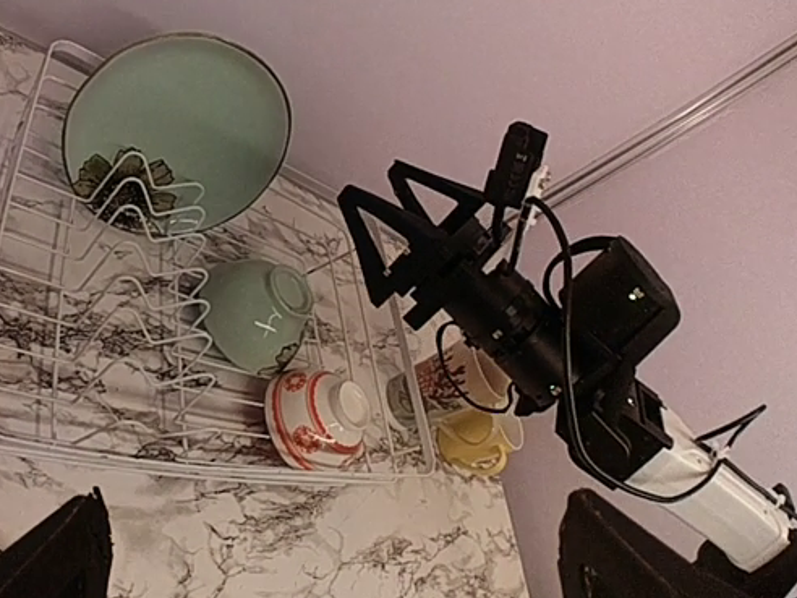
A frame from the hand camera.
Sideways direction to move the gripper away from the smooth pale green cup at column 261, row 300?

right

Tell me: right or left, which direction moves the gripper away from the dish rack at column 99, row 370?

right

